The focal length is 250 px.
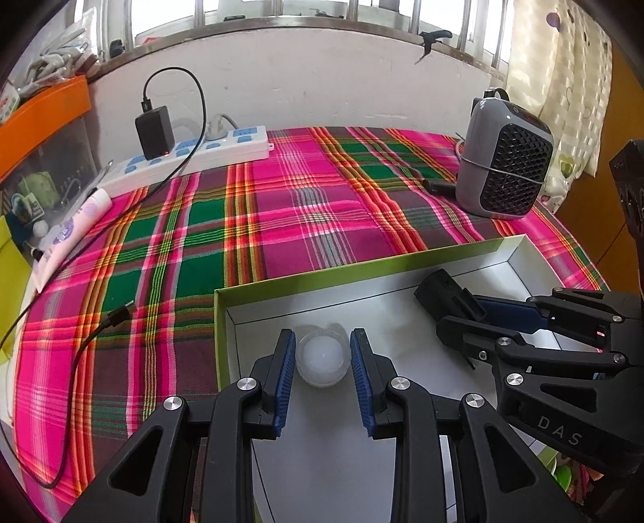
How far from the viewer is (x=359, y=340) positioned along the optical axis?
0.349ft

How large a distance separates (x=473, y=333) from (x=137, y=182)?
37.4cm

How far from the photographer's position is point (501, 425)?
1.95 inches

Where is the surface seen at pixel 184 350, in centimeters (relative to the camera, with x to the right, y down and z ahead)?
(-8.2, 4.6, 12.7)

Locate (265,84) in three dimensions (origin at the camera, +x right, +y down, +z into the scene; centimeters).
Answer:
(-10.1, -33.9, 34.2)

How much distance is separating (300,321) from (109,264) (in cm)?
18.7

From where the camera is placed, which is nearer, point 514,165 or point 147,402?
point 147,402

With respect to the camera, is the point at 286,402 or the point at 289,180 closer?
the point at 286,402

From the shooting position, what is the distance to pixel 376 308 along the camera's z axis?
0.152m

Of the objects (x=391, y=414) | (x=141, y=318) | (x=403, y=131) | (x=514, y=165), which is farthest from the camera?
(x=403, y=131)

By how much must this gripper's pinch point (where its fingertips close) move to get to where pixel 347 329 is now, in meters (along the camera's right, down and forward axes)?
(0.015, -0.002, 0.012)

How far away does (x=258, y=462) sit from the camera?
0.092 metres

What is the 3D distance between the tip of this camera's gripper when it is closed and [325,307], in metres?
0.024

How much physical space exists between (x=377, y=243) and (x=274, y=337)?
0.106m

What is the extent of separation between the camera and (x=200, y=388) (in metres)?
0.114

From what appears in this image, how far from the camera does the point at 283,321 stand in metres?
0.144

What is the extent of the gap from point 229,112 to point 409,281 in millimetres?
428

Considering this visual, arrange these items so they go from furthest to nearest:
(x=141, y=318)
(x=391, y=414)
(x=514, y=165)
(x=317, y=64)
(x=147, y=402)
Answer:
(x=317, y=64) → (x=514, y=165) → (x=141, y=318) → (x=147, y=402) → (x=391, y=414)

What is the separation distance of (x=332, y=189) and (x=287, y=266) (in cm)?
11.0

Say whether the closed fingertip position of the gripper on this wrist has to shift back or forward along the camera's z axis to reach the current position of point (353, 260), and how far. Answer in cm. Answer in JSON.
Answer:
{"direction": "forward", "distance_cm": 4.8}

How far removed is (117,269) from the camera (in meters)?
0.162

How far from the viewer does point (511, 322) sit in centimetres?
11.8

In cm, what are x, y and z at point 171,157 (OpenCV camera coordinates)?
(-19.1, -14.8, 24.6)

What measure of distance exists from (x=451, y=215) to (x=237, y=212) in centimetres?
20.7

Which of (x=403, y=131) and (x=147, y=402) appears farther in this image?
(x=403, y=131)

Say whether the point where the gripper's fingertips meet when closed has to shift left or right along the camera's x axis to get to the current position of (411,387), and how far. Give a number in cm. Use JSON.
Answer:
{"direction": "right", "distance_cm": 3.1}

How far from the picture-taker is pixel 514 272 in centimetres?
17.8
